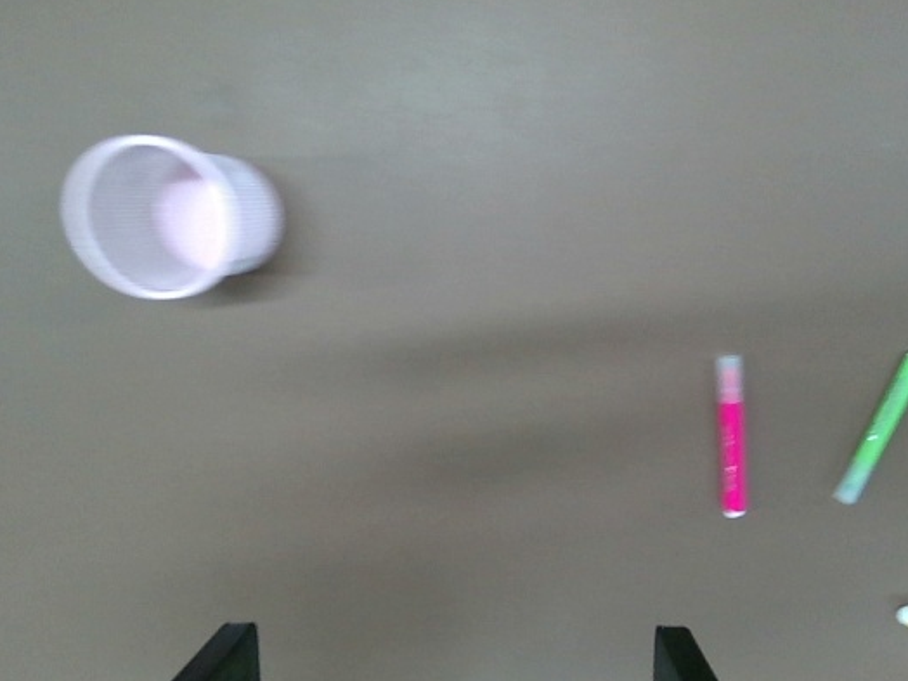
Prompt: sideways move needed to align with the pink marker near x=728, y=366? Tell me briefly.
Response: Measured left/right from the fingertips, the pink marker near x=728, y=366 sits 18.3 cm right.

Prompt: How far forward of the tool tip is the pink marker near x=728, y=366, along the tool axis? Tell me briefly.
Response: The gripper's remaining advance to be level with the pink marker near x=728, y=366 is 35.3 cm.

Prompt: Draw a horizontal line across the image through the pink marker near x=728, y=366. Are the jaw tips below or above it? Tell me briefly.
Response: The jaw tips appear below the pink marker near x=728, y=366 in the image.

